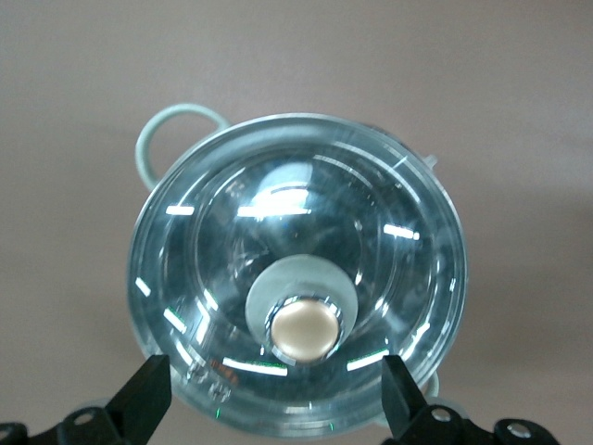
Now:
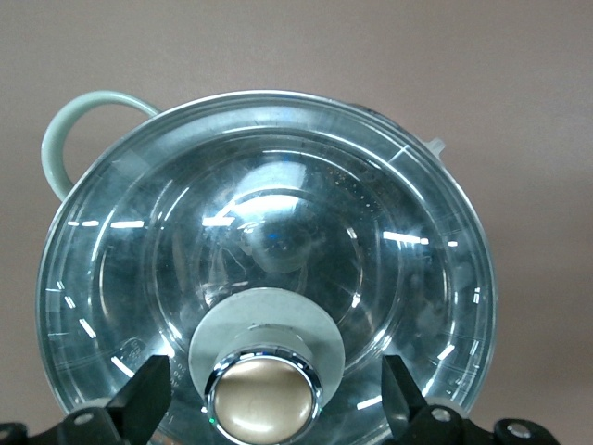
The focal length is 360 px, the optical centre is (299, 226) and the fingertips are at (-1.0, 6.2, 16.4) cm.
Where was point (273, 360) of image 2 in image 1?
[312, 303]
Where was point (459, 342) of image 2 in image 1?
[434, 321]
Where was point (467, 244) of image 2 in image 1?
[449, 239]
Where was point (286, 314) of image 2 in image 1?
[320, 274]
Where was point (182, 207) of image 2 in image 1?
[226, 196]
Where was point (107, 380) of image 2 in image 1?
[166, 324]
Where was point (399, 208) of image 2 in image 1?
[398, 206]
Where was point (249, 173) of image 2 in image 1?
[279, 172]
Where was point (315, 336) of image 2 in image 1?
[338, 293]
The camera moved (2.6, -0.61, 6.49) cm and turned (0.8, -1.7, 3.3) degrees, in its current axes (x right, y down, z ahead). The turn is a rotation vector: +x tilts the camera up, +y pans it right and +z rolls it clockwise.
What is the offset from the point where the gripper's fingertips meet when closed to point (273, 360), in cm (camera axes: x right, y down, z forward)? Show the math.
Match in image 1: (312, 303)
Lens distortion: small
Without the rotation = (312, 303) rotated by (-0.8, 1.7, -3.3) degrees = (327, 307)
Shift in x = 327 - 273 = 54 px
Pixels from centre = 327 - 299 = 28 px
Depth = (focal length × move right - pixels from centre × move ahead) / shift = (360 × 2.6 - 28 × 6.49) / 54 = (936 - 181.72) / 54 = 754.28 / 54 = 14.0 cm
Right of the camera = (x - centre x) × depth / focal length = (273 - 299) × 14.0 / 360 = -1.0 cm
Down from the camera = (y - centre y) × depth / focal length = (360 - 226) × 14.0 / 360 = 5.2 cm
From the fingertips = (right, down, depth) - fingertips = (-1.0, 5.2, 14.0) - (-1.0, 6.2, 16.4) = (0.0, -1.0, -2.4) cm
Between the fingers? maybe
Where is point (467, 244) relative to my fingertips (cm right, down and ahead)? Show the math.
Match in image 1: (449, 239)
Lens distortion: small
Without the rotation = (449, 239) rotated by (-0.8, 1.7, -3.3) degrees = (462, 235)
Shift in y = 235 - 244 = -9 px, too small to triangulate
Depth ≈ 18.1 cm
Right of the camera = (x - centre x) × depth / focal length = (467 - 299) × 18.1 / 360 = 8.4 cm
Down from the camera = (y - centre y) × depth / focal length = (244 - 226) × 18.1 / 360 = 0.9 cm
From the fingertips = (right, down, depth) - fingertips = (8.4, 0.9, 18.1) - (-1.0, 6.2, 16.4) = (9.4, -5.3, 1.7) cm
Between the fingers? no
